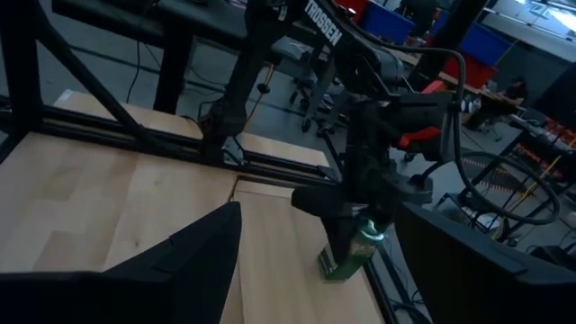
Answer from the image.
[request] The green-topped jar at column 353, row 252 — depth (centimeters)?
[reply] That's 38.9 centimeters.
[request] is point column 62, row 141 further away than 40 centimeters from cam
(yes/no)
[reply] Yes
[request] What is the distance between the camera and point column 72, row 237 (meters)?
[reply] About 0.469 meters from the camera.
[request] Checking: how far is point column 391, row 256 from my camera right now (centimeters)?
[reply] Close to 191.9 centimeters.
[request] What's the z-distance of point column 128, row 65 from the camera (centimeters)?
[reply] 247.0 centimeters.
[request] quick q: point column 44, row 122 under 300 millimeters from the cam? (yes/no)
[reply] No
